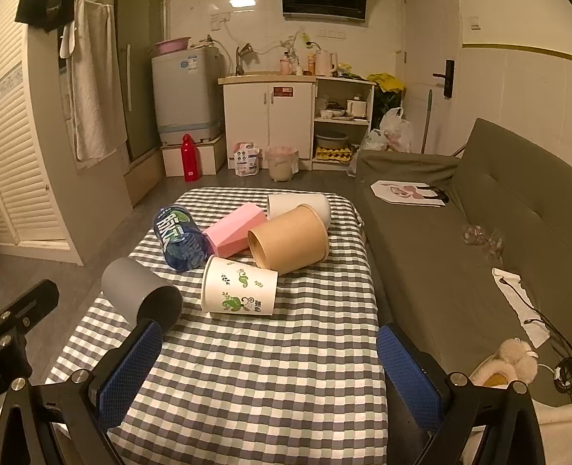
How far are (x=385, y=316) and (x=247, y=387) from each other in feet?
2.70

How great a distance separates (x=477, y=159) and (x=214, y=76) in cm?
193.7

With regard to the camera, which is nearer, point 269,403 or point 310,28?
point 269,403

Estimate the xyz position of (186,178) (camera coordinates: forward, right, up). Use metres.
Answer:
(1.958, -0.804, 0.446)

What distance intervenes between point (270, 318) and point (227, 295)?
0.07m

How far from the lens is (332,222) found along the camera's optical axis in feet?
1.61

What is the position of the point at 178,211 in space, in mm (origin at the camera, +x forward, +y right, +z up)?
(383, -169, 35)

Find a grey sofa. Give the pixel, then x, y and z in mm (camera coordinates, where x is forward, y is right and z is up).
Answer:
(480, 251), at (754, 722, -57)

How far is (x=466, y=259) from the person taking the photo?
28.31 inches

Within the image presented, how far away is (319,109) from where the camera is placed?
79.98 inches

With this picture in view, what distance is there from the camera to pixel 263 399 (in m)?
0.21

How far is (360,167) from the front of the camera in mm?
1192

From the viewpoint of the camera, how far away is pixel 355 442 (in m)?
0.17

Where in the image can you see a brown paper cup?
(289, 238)

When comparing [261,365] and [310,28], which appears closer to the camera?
[261,365]

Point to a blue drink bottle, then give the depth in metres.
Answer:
[179, 238], 0.331 metres

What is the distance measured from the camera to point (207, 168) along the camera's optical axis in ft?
6.70

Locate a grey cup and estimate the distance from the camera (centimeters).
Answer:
(137,295), 23.6 centimeters

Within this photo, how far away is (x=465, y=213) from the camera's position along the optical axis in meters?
0.96

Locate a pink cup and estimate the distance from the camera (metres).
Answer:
[235,230], 0.377 metres

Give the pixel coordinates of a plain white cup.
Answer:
[316, 202]

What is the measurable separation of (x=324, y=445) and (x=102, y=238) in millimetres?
1559

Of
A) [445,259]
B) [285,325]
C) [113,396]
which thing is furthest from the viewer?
[445,259]
